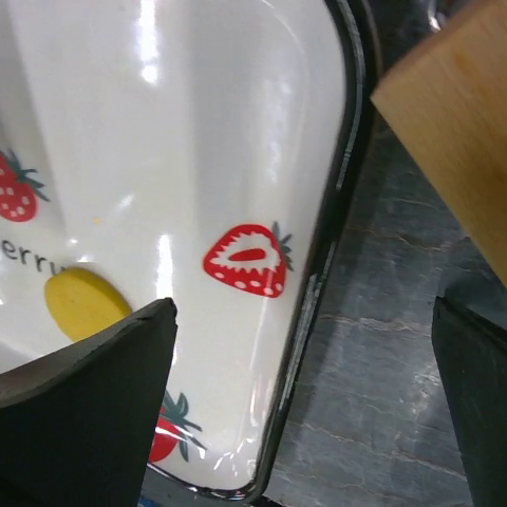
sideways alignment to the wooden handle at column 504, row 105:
4 cm to the right
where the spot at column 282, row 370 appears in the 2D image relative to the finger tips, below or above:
below
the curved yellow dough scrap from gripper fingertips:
12 cm
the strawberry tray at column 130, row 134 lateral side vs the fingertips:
left
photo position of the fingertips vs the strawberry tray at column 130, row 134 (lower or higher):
lower
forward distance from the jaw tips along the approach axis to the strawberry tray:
5 cm
